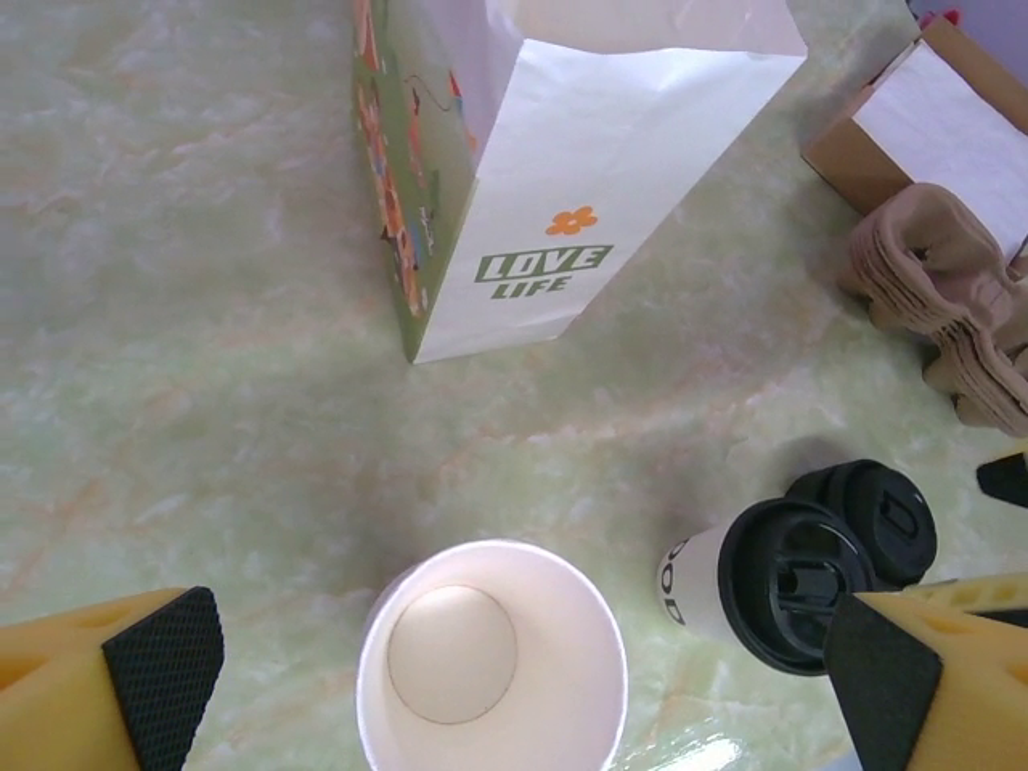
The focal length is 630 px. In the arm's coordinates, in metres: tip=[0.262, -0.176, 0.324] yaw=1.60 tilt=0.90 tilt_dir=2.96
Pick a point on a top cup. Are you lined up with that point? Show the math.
Top cup: at (490, 677)
Spot straight below the gripper: (403, 609)
Gap right in the picture ≈ 0.042 m
Gap up in the picture ≈ -0.029 m
Picture right, in the arm's axes = (cos(yaw), sin(yaw)) = (cos(1.60), sin(1.60)) = (-0.029, 1.000)
Picture up, in the arm's axes = (-sin(yaw), cos(yaw)) = (-1.000, -0.029)
Move = gap right · picture right + gap up · picture up = 0.042 · (-0.029, 1.000) + (-0.029) · (-1.000, -0.029) = (0.028, 0.043) m
New position = tip + move = (0.262, -0.176) + (0.028, 0.043) = (0.290, -0.133) m
Length of the move = √(0.028² + 0.043²) = 0.051 m
Lined up (within 0.02 m)? 0.051 ≥ 0.02, so no
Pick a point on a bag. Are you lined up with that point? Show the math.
Bag: at (546, 179)
Spot straight below the gripper: (403, 609)
Gap right in the picture ≈ 0.037 m
Gap up in the picture ≈ 0.164 m
Picture right, in the arm's axes = (cos(yaw), sin(yaw)) = (cos(1.60), sin(1.60)) = (-0.029, 1.000)
Picture up, in the arm's axes = (-sin(yaw), cos(yaw)) = (-1.000, -0.029)
Move = gap right · picture right + gap up · picture up = 0.037 · (-0.029, 1.000) + 0.164 · (-1.000, -0.029) = (-0.165, 0.032) m
New position = tip + move = (0.262, -0.176) + (-0.165, 0.032) = (0.097, -0.144) m
Length of the move = √((-0.165)² + 0.032²) = 0.168 m
Lined up (within 0.02 m)? 0.168 ≥ 0.02, so no
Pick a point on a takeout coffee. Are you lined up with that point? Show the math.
Takeout coffee: at (787, 580)
Spot straight below the gripper: (403, 609)
Gap right in the picture ≈ 0.186 m
Gap up in the picture ≈ 0.016 m
Picture right, in the arm's axes = (cos(yaw), sin(yaw)) = (cos(1.60), sin(1.60)) = (-0.029, 1.000)
Picture up, in the arm's axes = (-sin(yaw), cos(yaw)) = (-1.000, -0.029)
Move = gap right · picture right + gap up · picture up = 0.186 · (-0.029, 1.000) + 0.016 · (-1.000, -0.029) = (-0.021, 0.186) m
New position = tip + move = (0.262, -0.176) + (-0.021, 0.186) = (0.241, 0.010) m
Length of the move = √((-0.021)² + 0.186²) = 0.187 m
Lined up (within 0.02 m)? 0.187 ≥ 0.02, so no
